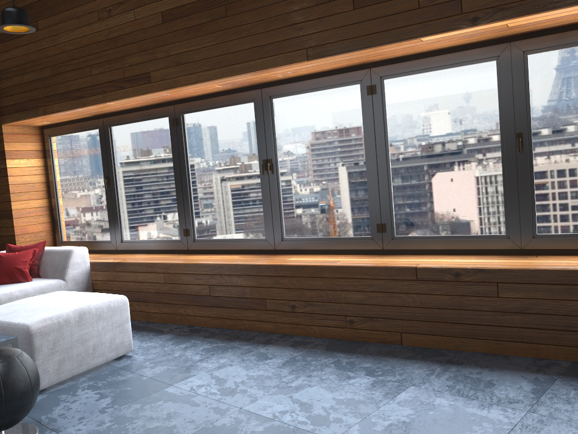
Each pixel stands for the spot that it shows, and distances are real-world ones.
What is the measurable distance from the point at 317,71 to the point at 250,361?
2192 millimetres

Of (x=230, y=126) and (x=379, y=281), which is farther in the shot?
(x=230, y=126)

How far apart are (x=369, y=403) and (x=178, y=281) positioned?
226cm

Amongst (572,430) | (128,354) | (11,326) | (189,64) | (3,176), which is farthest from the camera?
(3,176)

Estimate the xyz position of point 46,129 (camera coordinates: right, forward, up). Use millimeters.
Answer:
(-2664, 5893, 965)

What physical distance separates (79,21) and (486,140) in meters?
3.63

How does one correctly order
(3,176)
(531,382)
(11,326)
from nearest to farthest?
(531,382), (11,326), (3,176)

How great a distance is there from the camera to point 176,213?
510cm

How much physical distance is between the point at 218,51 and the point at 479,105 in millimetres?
1935

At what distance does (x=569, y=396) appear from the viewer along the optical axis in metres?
2.67

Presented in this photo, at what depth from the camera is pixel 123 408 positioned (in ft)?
9.63

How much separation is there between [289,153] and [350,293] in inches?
51.5

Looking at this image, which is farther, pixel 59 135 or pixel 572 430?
pixel 59 135

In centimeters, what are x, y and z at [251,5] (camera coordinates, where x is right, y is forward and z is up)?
(-27, 390, 153)

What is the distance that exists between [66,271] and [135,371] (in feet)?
5.67

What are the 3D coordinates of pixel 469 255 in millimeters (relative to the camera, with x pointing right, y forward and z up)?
(1243, 3754, -265)

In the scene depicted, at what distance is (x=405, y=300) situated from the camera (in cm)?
356

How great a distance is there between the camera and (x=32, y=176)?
19.1ft

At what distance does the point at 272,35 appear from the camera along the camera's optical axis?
3843mm

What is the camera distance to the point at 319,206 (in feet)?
14.2

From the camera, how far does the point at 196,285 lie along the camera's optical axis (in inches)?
175

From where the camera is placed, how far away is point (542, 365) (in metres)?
3.08

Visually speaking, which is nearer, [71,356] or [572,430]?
[572,430]
